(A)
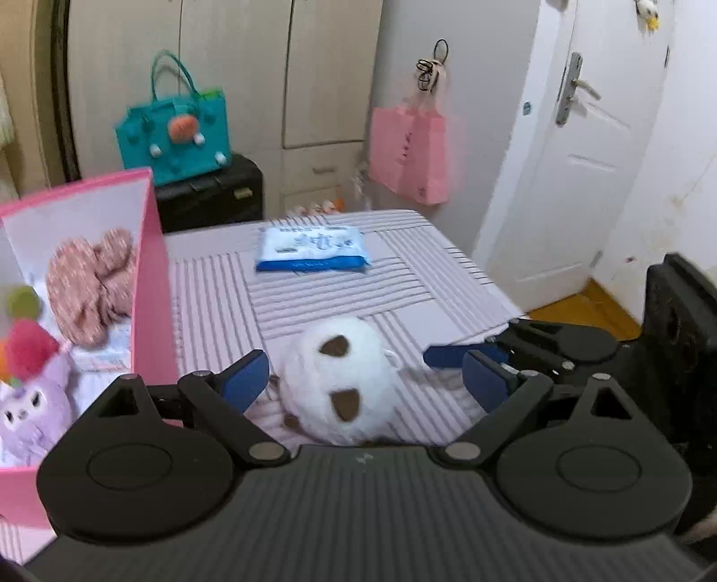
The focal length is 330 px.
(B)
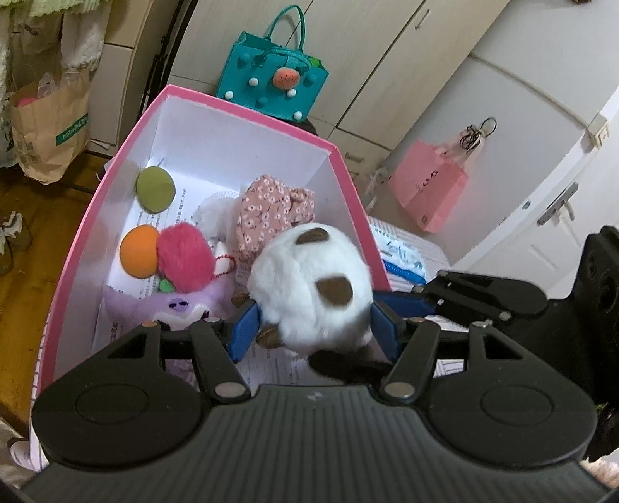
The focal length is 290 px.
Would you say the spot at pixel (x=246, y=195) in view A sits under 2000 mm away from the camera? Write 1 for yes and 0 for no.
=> 1
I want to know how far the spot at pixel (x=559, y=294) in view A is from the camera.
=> 1402 mm
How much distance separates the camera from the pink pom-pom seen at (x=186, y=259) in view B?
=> 196 mm
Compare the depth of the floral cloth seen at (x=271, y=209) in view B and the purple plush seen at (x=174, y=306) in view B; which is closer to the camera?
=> The purple plush
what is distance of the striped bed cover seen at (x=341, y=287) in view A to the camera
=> 345 mm
